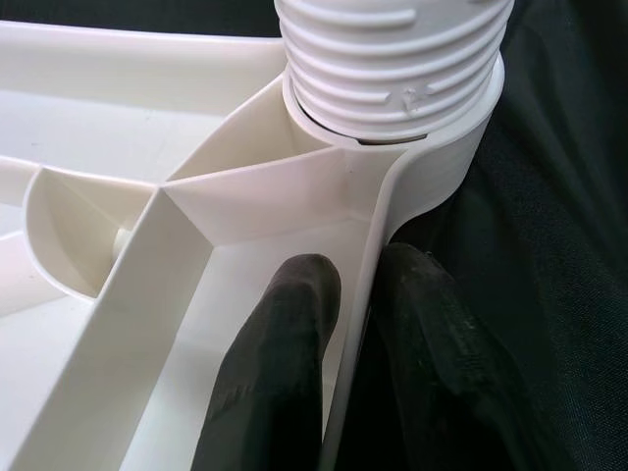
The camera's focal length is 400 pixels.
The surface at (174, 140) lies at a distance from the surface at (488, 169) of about 0.131 m.
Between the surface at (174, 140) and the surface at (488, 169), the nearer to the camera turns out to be the surface at (488, 169).
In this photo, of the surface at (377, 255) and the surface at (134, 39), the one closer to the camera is the surface at (377, 255).
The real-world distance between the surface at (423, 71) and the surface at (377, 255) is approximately 0.040 m.
